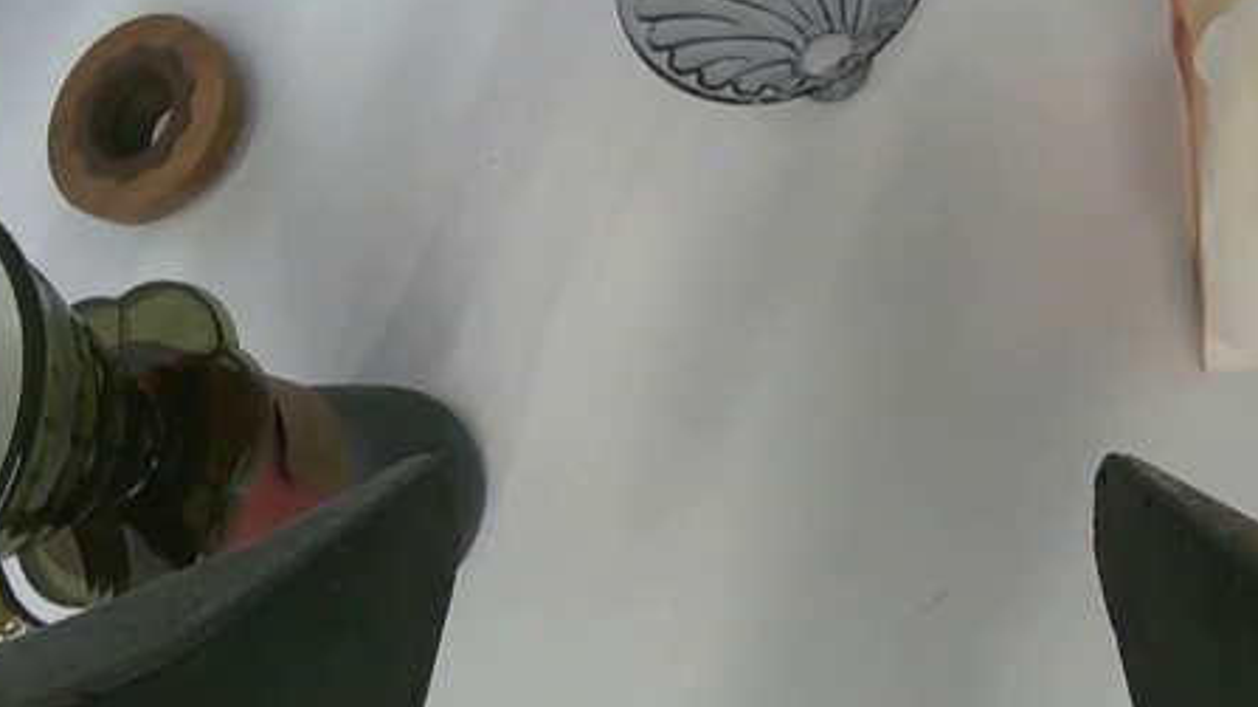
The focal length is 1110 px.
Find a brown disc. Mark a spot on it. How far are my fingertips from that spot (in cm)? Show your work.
Where the fingertips would meet: pixel (772, 480), depth: about 14.9 cm
Brown disc: pixel (144, 125), depth: about 51.8 cm
Ahead = object depth - fingertip depth = 51.8 - 14.9 = 36.9 cm
Right of the fingertips: about -30.1 cm
Down from the fingertips: about -12.6 cm
Straight-line distance = sqrt(ahead^2 + right^2 + down^2) = sqrt(36.9^2 + (-30.1)^2 + (-12.6)^2) = 49.3 cm
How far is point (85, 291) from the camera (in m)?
0.512
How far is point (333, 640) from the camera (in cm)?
10.9
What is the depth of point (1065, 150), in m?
0.399
